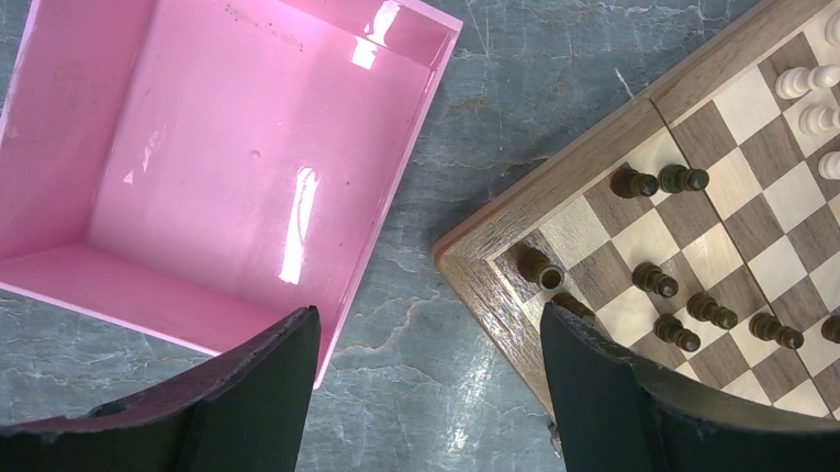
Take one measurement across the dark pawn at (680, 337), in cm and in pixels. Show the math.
Real size ≈ 2.7 cm
Endpoints: (657, 319), (695, 350)
Size in pixels = √((695 − 657)² + (350 − 319)²) = 49 px
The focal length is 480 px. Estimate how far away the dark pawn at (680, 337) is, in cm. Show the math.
Distance from the camera = focal length × real size / size in pixels = 480 × 2.7 / 49 = 26.4 cm
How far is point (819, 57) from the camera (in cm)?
25.4
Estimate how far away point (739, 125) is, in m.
0.257
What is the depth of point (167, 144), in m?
0.249
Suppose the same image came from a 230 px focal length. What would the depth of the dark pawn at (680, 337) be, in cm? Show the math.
Distance from the camera = focal length × real size / size in pixels = 230 × 2.7 / 49 = 12.7 cm
